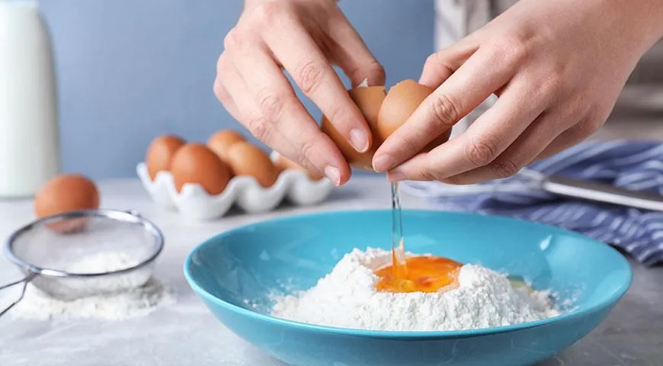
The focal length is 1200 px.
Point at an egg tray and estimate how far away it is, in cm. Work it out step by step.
Pixel: (235, 193)
Edge pixels: (149, 194), (331, 191)
Span in pixels = √((331 − 149)² + (194 − 191)²) = 182 px
Real span ≈ 14.8 cm
Distance = focal length × real span ÷ span in pixels = 1200 × 14.8 ÷ 182 = 97.6 cm
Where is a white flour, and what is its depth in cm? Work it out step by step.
Pixel: (411, 307)
Edge pixels: (276, 298), (557, 312)
Span in pixels = √((557 − 276)² + (312 − 298)²) = 281 px
Real span ≈ 15.4 cm
Distance = focal length × real span ÷ span in pixels = 1200 × 15.4 ÷ 281 = 65.8 cm
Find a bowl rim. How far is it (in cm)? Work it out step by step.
Pixel: (408, 334)
Edge pixels: (186, 279), (628, 288)
Span in pixels = √((628 − 186)² + (288 − 279)²) = 442 px
Real span ≈ 21.6 cm
Distance = focal length × real span ÷ span in pixels = 1200 × 21.6 ÷ 442 = 58.6 cm
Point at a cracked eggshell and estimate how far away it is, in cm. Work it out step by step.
Pixel: (370, 115)
Edge pixels: (350, 165), (369, 86)
Span in pixels = √((369 − 350)² + (165 − 86)²) = 81 px
Real span ≈ 4.7 cm
Distance = focal length × real span ÷ span in pixels = 1200 × 4.7 ÷ 81 = 69.6 cm
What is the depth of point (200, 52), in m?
1.29
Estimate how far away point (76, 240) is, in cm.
84.1
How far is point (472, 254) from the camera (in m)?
0.80
